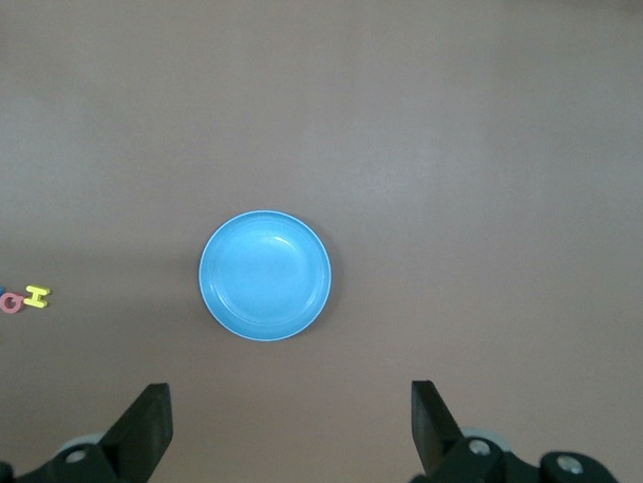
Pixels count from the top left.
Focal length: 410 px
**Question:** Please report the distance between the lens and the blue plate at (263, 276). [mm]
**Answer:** I'd say 631 millimetres.

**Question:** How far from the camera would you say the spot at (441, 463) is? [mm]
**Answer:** Somewhere near 103 millimetres.

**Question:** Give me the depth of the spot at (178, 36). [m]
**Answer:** The camera is 0.61 metres from the spot at (178, 36).

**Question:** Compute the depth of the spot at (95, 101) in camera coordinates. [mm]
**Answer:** 613 millimetres or so.

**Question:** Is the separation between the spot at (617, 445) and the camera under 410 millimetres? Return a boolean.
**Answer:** False

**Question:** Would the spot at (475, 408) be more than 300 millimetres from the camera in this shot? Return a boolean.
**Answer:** True

